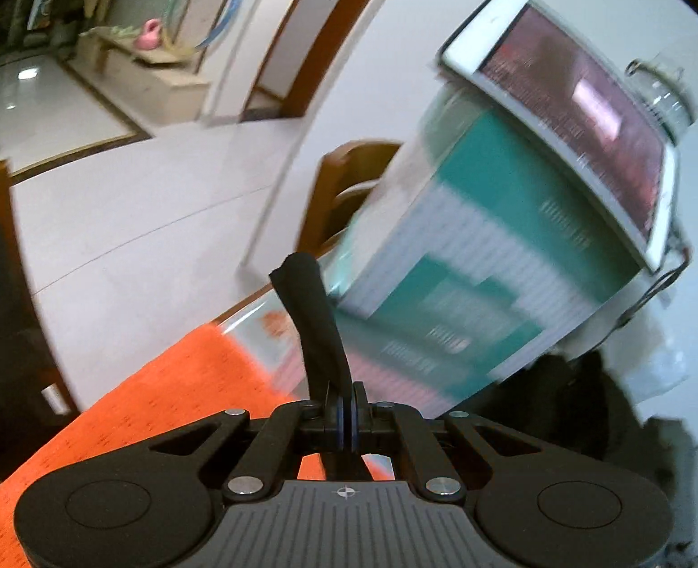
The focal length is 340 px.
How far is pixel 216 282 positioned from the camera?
1317 mm

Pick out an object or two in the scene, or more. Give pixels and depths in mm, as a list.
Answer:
- black cloth [315, 326]: 107 mm
- wooden chair [342, 191]: 492 mm

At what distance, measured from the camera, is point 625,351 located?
18.71 inches

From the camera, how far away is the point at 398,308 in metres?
0.20

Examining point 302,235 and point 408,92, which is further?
point 408,92

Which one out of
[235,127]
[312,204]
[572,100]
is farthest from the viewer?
[235,127]

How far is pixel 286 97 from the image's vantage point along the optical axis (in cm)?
291.0

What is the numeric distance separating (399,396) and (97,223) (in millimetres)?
1515

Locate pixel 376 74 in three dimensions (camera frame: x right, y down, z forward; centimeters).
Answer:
(7.4, -57.1, 77.9)

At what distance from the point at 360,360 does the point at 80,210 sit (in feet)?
5.24

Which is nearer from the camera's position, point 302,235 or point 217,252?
point 302,235

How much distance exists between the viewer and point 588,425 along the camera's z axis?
0.24 m

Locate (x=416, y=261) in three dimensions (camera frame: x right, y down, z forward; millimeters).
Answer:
(36, -12, 177)

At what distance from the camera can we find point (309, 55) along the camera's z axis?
2.61 metres

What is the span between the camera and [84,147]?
139.1cm

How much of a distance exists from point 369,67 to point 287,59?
2442 mm

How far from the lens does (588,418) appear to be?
251 millimetres

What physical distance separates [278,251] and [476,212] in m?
1.10
